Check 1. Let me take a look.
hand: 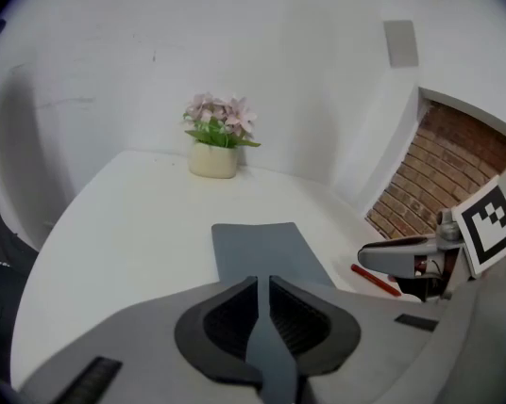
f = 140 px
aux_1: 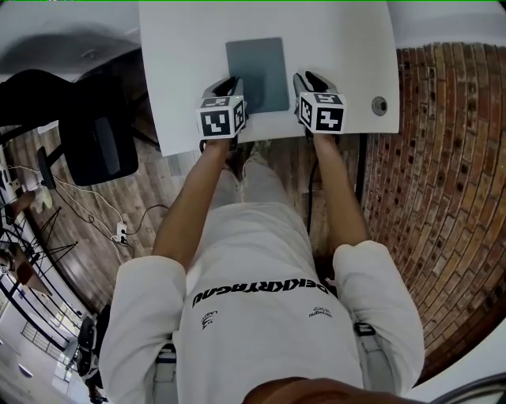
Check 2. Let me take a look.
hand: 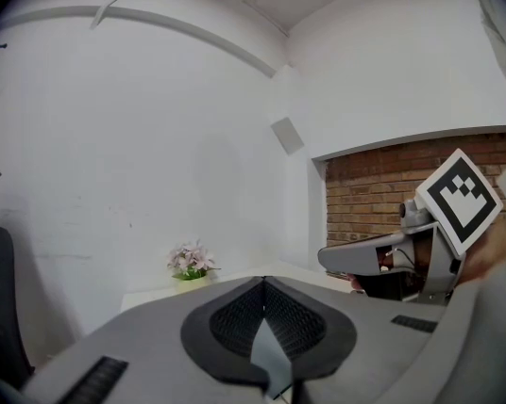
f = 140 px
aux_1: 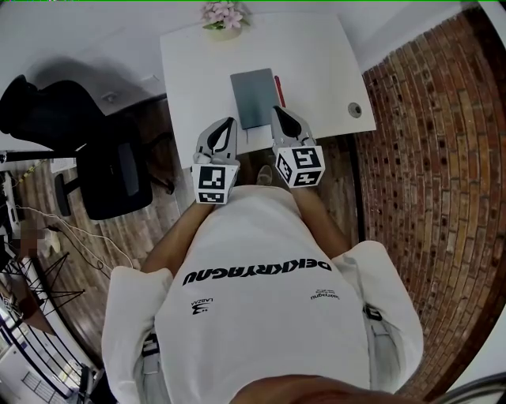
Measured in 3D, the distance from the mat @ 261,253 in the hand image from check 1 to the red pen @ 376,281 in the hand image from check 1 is 244 millimeters.
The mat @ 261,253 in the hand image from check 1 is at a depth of 199 millimeters.
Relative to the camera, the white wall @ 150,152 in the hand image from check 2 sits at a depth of 503 millimeters.
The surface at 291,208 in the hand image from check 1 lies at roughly 351 millimeters from the camera.
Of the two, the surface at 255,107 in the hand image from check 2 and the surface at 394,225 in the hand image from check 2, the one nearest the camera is the surface at 394,225 in the hand image from check 2.
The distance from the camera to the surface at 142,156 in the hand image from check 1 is 338 millimeters.
